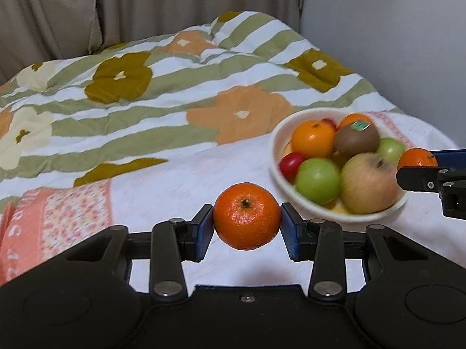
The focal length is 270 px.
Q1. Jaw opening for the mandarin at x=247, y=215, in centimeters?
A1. 3.6

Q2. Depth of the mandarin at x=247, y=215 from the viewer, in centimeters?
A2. 13.4

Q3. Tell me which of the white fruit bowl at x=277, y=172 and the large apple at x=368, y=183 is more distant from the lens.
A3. white fruit bowl

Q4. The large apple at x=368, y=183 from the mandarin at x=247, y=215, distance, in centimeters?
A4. 18.2

